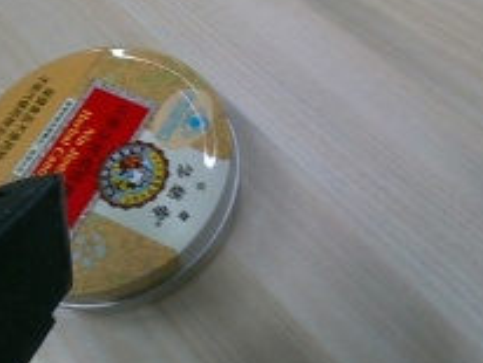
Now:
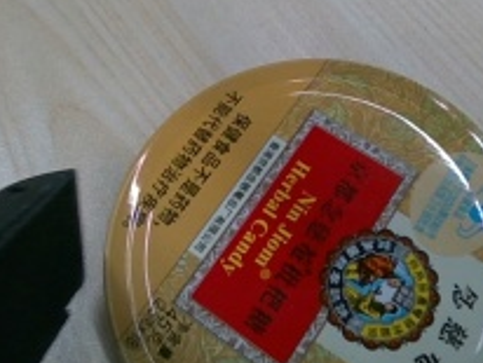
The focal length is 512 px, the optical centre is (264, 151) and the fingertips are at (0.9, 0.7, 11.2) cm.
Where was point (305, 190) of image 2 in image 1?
[88, 126]
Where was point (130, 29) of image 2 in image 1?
out of view
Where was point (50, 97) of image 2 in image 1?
out of view
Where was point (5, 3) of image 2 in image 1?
out of view
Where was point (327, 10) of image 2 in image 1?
[133, 25]
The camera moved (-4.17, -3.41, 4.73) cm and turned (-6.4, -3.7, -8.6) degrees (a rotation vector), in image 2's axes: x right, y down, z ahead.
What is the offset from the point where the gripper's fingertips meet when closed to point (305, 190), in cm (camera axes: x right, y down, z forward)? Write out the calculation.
Same point in image 1: (88, 126)
Lens distortion: small
Corrected for the turn = (88, 126) rotated by (6.4, 3.7, 8.6) degrees = (132, 46)
Disparity in x = 132 - 305 = -173 px
Pixels from centre = 132 - 264 = -132 px
Depth = (focal length * move right - pixels from centre * move ahead) / disparity = (512 * (-4.17) - (-132) * 4.73) / (-173) = (-2135.04 - (-624.36)) / (-173) = -1510.68 / (-173) = 8.7 cm
Right of the camera = (x - centre x) * depth / focal length = (305 - 264) * 8.7 / 512 = 0.7 cm
Down from the camera = (y - centre y) * depth / focal length = (190 - 151) * 8.7 / 512 = 0.7 cm
Offset = (right, down, depth) - fingertips = (0.7, 0.7, 8.7) - (0.9, 0.7, 11.2) = (-0.2, 0.0, -2.5) cm
Between the fingers? yes
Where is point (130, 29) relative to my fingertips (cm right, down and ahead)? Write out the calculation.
Same point in image 1: out of view, so can't triangulate
Estimated depth ~ 12.8 cm
Right of the camera = (x - centre x) * depth / focal length = (130 - 264) * 12.8 / 512 = -3.4 cm
Down from the camera = (y - centre y) * depth / focal length = (29 - 151) * 12.8 / 512 = -3.1 cm
Offset = (right, down, depth) - fingertips = (-3.4, -3.1, 12.8) - (0.9, 0.7, 11.2) = (-4.3, -3.8, 1.6) cm
Between the fingers? no
